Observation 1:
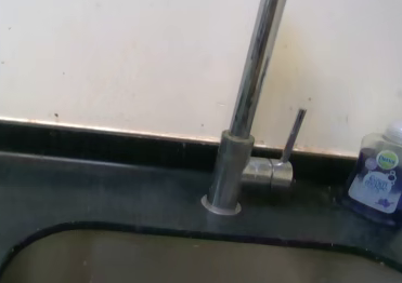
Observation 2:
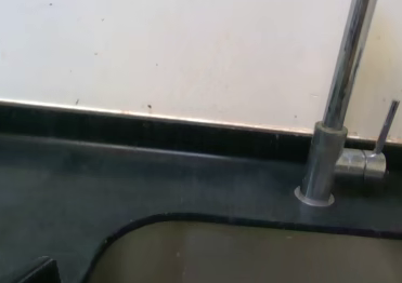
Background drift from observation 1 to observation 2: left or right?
Right
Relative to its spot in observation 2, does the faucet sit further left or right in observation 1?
Left
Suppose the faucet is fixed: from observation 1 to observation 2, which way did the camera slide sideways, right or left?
Left
